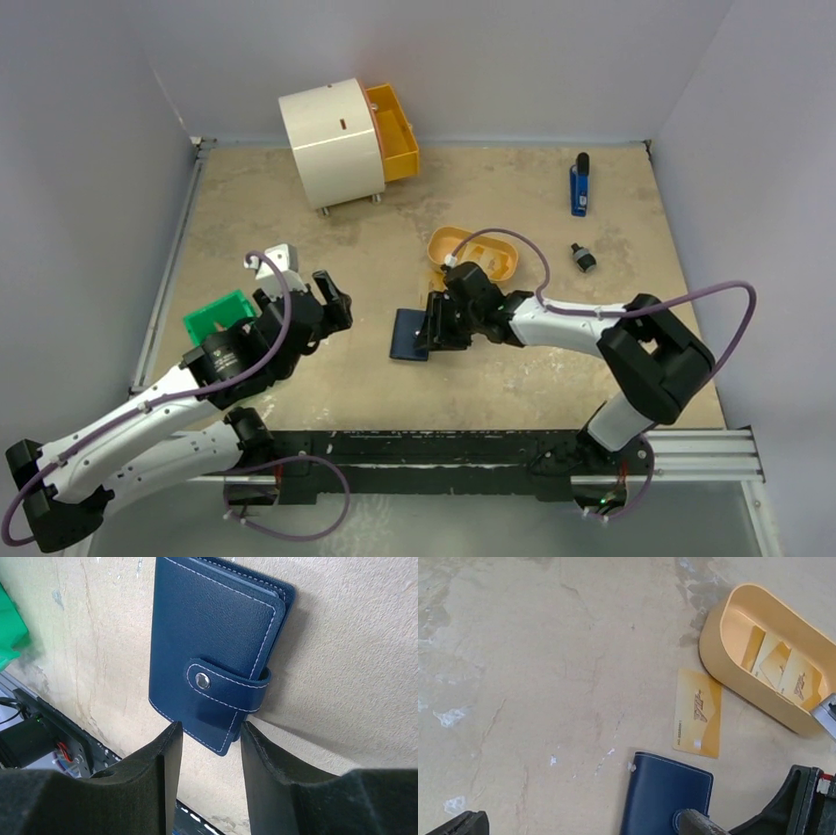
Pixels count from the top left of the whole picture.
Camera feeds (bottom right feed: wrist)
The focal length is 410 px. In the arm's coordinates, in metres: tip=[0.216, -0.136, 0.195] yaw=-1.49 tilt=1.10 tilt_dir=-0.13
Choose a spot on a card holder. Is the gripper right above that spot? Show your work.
Card holder: pixel (665, 815)
Spot straight below the gripper: (501, 833)
Offset right in the picture: about 0.135 m
Offset up in the picture: about 0.017 m
Picture right, in the arm's axes = (cos(yaw), sin(yaw)) = (cos(-1.49), sin(-1.49)) = (0.081, -0.997)
Picture up, in the arm's axes = (-sin(yaw), cos(yaw)) = (0.997, 0.081)
Move = offset right * picture right + offset up * picture up = 0.135 * (0.081, -0.997) + 0.017 * (0.997, 0.081) = (0.028, -0.133) m
Target = tip + move = (0.216, -0.136) + (0.028, -0.133) = (0.244, -0.269) m
Distance to move = sqrt(0.028^2 + (-0.133)^2) = 0.136 m
Lined up (within 0.02 m)? 0.136 >= 0.02, so no
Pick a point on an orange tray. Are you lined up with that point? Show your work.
Orange tray: pixel (725, 653)
Spot straight below the gripper: (501, 833)
Offset right in the picture: about 0.188 m
Offset up in the picture: about 0.167 m
Picture right, in the arm's axes = (cos(yaw), sin(yaw)) = (cos(-1.49), sin(-1.49)) = (0.081, -0.997)
Picture up, in the arm's axes = (-sin(yaw), cos(yaw)) = (0.997, 0.081)
Move = offset right * picture right + offset up * picture up = 0.188 * (0.081, -0.997) + 0.167 * (0.997, 0.081) = (0.182, -0.174) m
Target = tip + move = (0.216, -0.136) + (0.182, -0.174) = (0.398, -0.310) m
Distance to move = sqrt(0.182^2 + (-0.174)^2) = 0.252 m
Lined up (within 0.02 m)? 0.252 >= 0.02, so no
